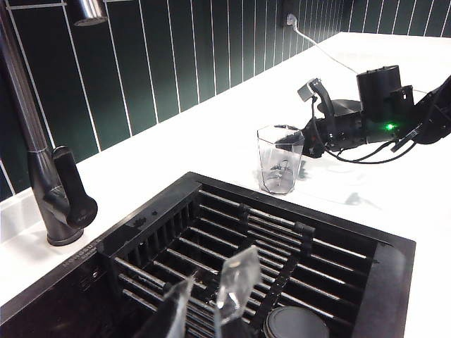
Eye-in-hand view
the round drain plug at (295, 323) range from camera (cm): 40
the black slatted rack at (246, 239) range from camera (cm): 55
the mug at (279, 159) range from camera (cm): 53
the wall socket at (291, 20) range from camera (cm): 112
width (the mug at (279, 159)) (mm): 68
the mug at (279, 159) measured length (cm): 12
